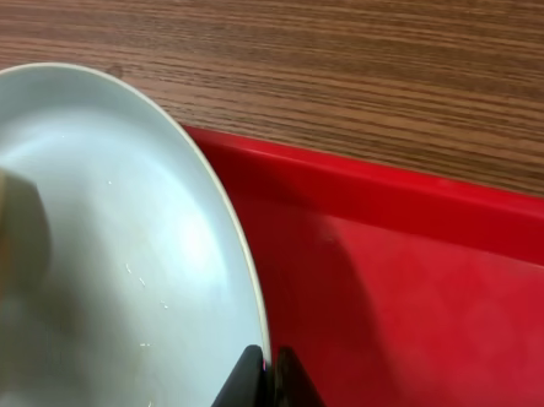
Does the red tray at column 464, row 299 appear on the right-hand side relative to the gripper? yes
Measured only along the gripper's pointing direction, how far away from the fingertips is the red tray? Report lengths in millimeters. ~23 mm
